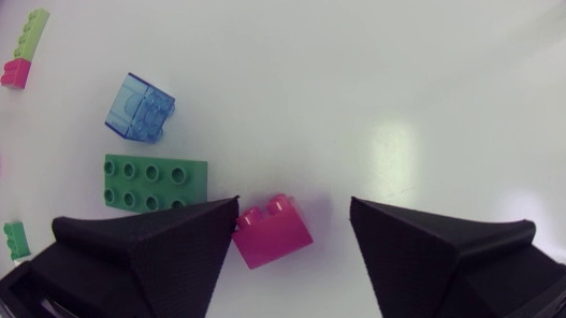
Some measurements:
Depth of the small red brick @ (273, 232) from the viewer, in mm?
112 mm, roughly.
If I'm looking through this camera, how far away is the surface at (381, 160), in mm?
Estimated at 130 mm.
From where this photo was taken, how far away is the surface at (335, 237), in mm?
The camera is 131 mm from the surface at (335, 237).
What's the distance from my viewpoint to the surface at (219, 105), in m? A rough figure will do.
The camera is 0.13 m from the surface at (219, 105).
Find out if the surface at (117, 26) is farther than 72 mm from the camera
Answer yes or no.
yes
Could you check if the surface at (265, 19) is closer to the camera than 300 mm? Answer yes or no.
yes
